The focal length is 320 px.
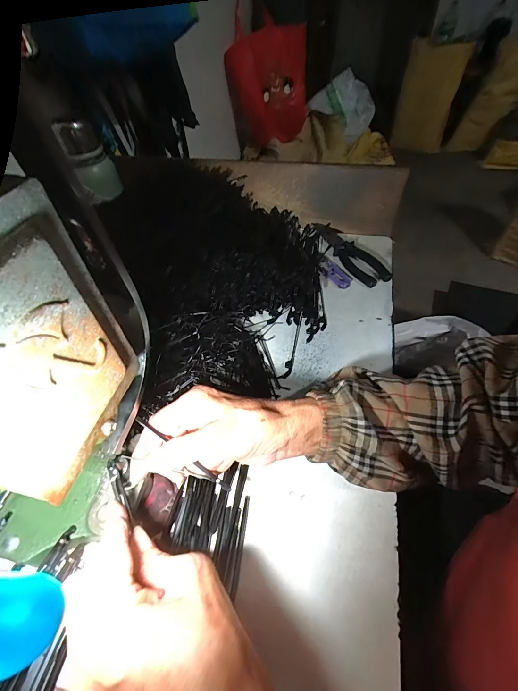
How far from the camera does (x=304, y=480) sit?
11.57 inches

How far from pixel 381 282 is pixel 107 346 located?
41.4 centimetres

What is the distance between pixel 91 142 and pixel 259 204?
302 mm

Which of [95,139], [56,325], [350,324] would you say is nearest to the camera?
[56,325]

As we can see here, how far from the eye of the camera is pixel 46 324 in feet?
0.426

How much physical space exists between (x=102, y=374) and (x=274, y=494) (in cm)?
19.7

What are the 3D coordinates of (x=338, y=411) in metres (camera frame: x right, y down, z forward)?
(0.064, 0.053, 0.255)

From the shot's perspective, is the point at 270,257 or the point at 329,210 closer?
the point at 270,257

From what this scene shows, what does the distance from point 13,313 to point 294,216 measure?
538 mm

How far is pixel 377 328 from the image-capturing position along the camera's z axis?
0.421 meters

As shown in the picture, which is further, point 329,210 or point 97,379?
point 329,210

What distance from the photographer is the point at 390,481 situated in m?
0.265

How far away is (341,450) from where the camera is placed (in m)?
0.260

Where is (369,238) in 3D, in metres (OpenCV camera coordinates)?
(0.190, -0.186, 0.550)

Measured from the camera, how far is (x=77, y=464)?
16.5cm

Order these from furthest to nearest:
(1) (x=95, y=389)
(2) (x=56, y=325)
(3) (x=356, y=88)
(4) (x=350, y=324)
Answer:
(3) (x=356, y=88)
(4) (x=350, y=324)
(1) (x=95, y=389)
(2) (x=56, y=325)

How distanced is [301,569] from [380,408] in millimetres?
143

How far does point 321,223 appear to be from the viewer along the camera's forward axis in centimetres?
57.8

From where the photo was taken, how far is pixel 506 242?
5.543 ft

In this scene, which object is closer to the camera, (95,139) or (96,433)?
(96,433)

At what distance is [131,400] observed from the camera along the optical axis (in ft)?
0.818

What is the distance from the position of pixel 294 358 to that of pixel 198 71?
1214 millimetres

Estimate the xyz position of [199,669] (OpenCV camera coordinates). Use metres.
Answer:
(-0.027, 0.149, 0.147)
